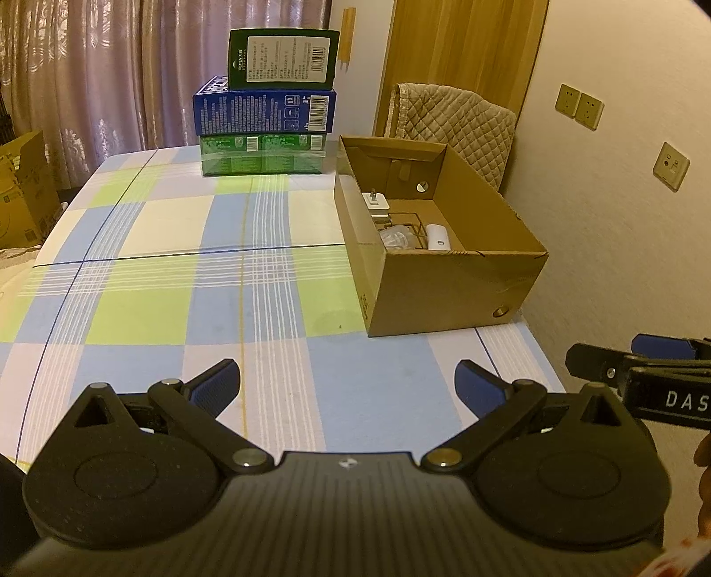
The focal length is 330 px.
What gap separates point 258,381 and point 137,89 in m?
1.60

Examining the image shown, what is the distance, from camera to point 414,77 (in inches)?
30.05

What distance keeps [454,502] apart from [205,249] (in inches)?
19.90

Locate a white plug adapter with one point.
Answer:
(376, 201)

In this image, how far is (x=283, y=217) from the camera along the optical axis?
0.56 metres

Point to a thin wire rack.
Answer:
(405, 221)

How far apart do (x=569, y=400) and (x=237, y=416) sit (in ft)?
1.00

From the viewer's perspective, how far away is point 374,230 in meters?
0.34

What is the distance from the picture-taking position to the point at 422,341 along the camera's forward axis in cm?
40.2

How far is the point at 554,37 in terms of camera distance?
0.65m

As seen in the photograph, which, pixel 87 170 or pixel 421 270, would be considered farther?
pixel 87 170

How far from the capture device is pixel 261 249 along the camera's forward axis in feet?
1.62

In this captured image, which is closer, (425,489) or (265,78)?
(425,489)

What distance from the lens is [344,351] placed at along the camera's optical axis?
1.246ft

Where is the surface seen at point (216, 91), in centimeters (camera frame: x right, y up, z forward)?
(-25.6, 37.0, 52.9)

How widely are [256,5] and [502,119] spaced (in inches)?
46.27

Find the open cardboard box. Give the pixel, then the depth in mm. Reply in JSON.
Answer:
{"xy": [445, 292], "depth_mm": 360}

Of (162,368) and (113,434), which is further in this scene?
(162,368)

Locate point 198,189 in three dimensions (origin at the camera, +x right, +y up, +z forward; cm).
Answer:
(-30.1, 18.7, 60.3)

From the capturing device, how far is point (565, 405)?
76 mm

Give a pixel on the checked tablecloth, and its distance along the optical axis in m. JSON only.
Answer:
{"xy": [178, 266], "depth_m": 0.448}
